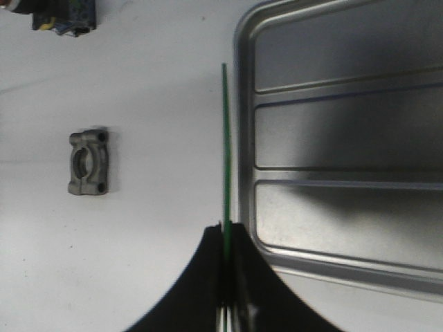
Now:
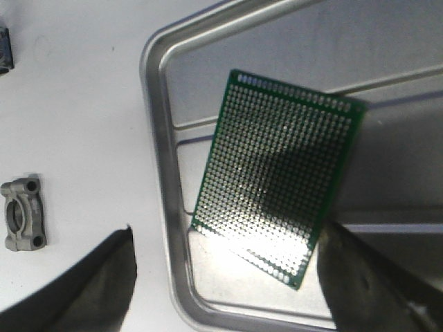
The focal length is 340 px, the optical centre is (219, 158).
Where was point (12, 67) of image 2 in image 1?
[94, 28]
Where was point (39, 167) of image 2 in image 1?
[110, 121]
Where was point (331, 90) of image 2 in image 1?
[415, 68]
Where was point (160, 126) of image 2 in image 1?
[243, 89]
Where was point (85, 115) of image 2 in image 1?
[165, 77]
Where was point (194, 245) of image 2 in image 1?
[261, 196]
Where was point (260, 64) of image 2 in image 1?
[350, 41]
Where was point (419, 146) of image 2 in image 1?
out of view
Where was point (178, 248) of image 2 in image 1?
[245, 197]
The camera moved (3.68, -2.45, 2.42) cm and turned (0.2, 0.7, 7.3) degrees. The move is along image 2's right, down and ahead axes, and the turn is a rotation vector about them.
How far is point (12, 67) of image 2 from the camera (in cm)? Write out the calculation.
In image 1: (94, 28)
Lens distortion: small
With the camera's turn undone = (94, 28) rotated by (-0.2, -0.7, -7.3) degrees = (74, 46)
Disparity in x = 74 − 12 = 62 px
Pixels from centre = 74 − 219 = -145 px
Depth = (focal length × move right − pixels from centre × move ahead) ÷ disparity = (340 × 3.68 − (-145) × 2.42) ÷ 62 = (1251.2 − (-350.9)) ÷ 62 = 1602.1 ÷ 62 = 25.8 cm
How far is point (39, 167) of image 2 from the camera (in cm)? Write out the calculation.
In image 1: (110, 121)
Lens distortion: small
With the camera's turn undone = (110, 121) rotated by (-0.2, -0.7, -7.3) degrees = (102, 137)
Disparity in x = 102 − 39 = 63 px
Pixels from centre = 102 − 219 = -117 px
Depth = (focal length × move right − pixels from centre × move ahead) ÷ disparity = (340 × 3.68 − (-117) × 2.42) ÷ 63 = (1251.2 − (-283.14)) ÷ 63 = 1534.34 ÷ 63 = 24.4 cm
